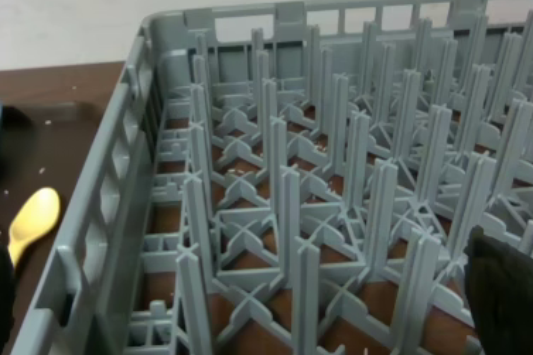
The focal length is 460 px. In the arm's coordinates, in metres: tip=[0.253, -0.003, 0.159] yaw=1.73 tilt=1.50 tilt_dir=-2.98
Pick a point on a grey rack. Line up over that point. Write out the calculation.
Grey rack: pixel (437, 129)
Where the gripper would land: below the image
Gap right in the image ≈ 0.126 m
Gap up in the image ≈ 0.190 m
Image right, in the arm's axes = (cos(yaw), sin(yaw)) = (cos(1.73), sin(1.73)) = (-0.159, 0.987)
Image up, in the arm's axes = (-sin(yaw), cos(yaw)) = (-0.987, -0.159)
Move = gap right * image right + gap up * image up = 0.126 * (-0.159, 0.987) + 0.190 * (-0.987, -0.159) = (-0.208, 0.094) m
Goal = tip + move = (0.253, -0.003) + (-0.208, 0.094) = (0.045, 0.091) m
Distance to move = sqrt((-0.208)^2 + 0.094^2) = 0.228 m
Lined up already (within 0.02 m)? 0.228 >= 0.02, so no
